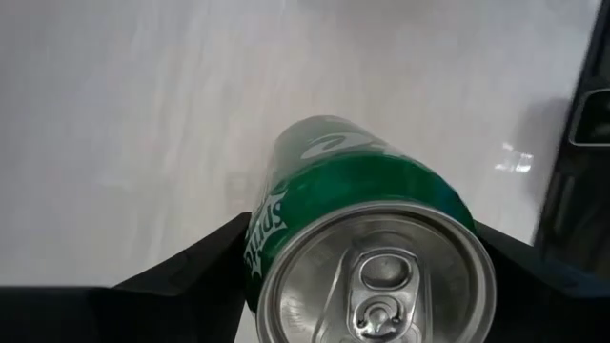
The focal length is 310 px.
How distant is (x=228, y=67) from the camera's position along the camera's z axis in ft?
0.740

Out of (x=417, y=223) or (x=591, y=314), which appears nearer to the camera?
(x=591, y=314)

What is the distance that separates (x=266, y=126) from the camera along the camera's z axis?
231 mm

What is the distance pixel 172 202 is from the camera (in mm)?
229

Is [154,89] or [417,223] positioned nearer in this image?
[417,223]

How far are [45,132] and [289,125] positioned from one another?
0.571 feet

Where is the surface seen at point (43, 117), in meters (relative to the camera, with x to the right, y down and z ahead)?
(-0.188, -0.041, 0.217)

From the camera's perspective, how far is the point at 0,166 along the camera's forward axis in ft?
0.712

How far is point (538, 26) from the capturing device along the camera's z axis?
245mm

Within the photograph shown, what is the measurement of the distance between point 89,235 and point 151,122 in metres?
0.096

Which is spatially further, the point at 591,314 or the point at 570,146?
the point at 570,146

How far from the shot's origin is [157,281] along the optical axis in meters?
0.060

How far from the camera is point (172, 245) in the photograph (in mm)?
232

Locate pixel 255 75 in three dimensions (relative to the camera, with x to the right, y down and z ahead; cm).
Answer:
(-3.8, -7.4, 22.8)

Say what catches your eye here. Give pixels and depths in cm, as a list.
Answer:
- green can (362, 239): 7.1 cm

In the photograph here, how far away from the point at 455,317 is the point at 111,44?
0.260m

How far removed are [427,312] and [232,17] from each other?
0.226 meters

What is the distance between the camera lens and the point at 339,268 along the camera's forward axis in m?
0.072
